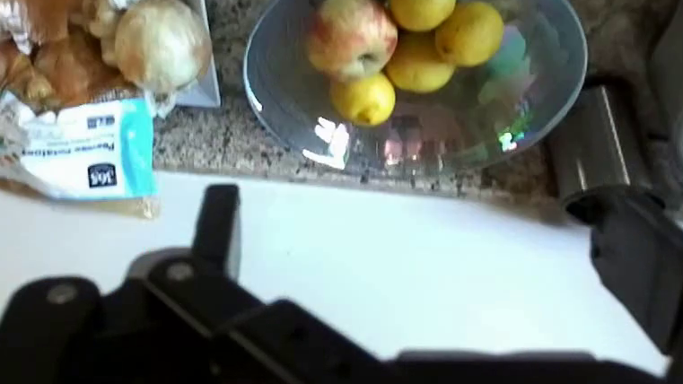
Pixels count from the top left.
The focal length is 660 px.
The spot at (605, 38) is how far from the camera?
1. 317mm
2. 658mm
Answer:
2.
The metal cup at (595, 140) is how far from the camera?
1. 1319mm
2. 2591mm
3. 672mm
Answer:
3.
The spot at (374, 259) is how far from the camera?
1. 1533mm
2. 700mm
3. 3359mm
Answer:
2.
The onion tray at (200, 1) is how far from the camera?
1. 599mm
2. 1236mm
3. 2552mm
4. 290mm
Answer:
1.
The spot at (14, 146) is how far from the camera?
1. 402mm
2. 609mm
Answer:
2.
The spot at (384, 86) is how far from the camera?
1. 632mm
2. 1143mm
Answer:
1.
